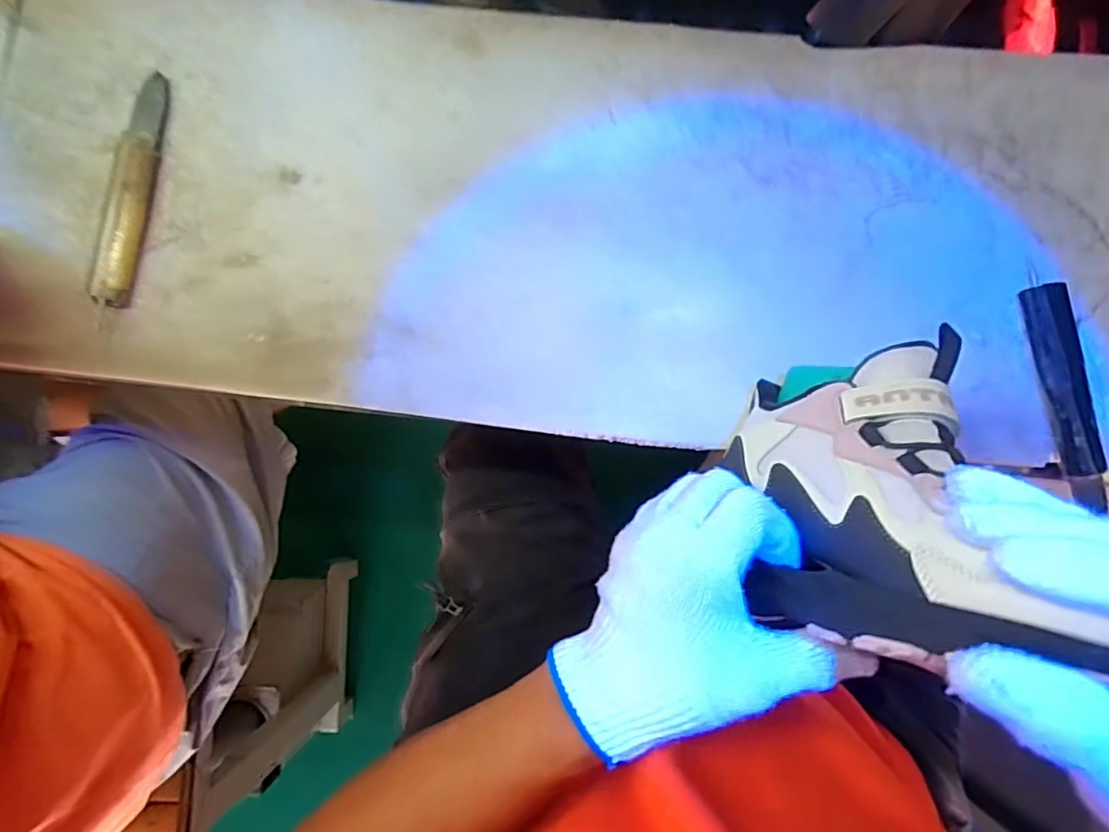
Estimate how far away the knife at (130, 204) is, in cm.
39.8
